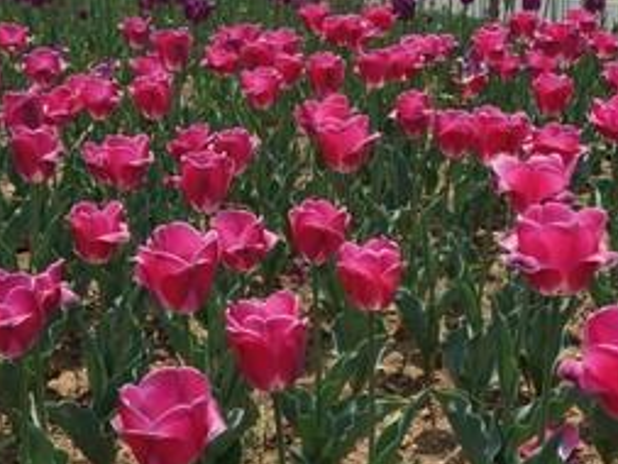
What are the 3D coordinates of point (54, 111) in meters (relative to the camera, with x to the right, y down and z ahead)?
(-1.15, -0.54, 4.99)

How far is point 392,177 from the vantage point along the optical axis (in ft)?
18.7

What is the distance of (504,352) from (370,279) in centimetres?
86

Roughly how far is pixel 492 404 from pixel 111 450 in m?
1.38

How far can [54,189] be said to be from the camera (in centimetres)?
548

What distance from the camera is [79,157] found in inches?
234

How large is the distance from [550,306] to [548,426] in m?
0.41

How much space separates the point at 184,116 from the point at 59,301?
4462 millimetres

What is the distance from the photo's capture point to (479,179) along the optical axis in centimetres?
556

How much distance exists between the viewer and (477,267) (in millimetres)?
5011

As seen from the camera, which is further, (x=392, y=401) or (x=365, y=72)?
(x=365, y=72)

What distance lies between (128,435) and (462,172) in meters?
4.02

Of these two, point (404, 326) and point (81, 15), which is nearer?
point (404, 326)

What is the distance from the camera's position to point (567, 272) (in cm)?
262

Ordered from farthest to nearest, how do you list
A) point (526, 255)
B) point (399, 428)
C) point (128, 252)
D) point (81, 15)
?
1. point (81, 15)
2. point (128, 252)
3. point (399, 428)
4. point (526, 255)

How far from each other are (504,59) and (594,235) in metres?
3.78

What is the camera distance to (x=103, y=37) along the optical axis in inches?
407

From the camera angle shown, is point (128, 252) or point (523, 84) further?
point (523, 84)

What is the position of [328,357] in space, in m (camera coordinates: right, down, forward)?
(0.08, 0.51, 4.49)

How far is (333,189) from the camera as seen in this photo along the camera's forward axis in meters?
5.26

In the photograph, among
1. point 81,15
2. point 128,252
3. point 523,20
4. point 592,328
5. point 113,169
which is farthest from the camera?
point 81,15

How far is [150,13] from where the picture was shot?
11.4m

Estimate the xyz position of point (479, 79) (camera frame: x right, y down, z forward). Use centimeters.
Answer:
(88, -79, 574)
